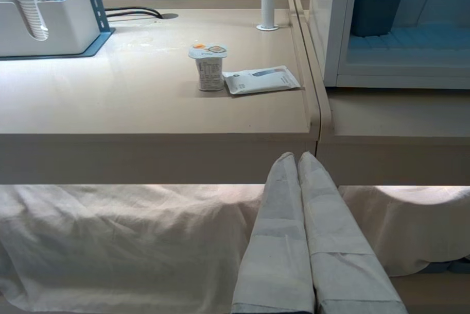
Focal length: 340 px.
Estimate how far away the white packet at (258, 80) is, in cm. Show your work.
Physical size: about 12.0 cm
Edge pixels: (227, 84), (294, 76)
Apparent size = sqrt((294 - 227)^2 + (84 - 76)^2) = 67 px
Distance = focal length * physical size / apparent size = 340 * 12.0 / 67 = 60.9 cm
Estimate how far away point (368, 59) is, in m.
0.545
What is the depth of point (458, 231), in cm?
76.5
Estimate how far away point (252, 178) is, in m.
0.531
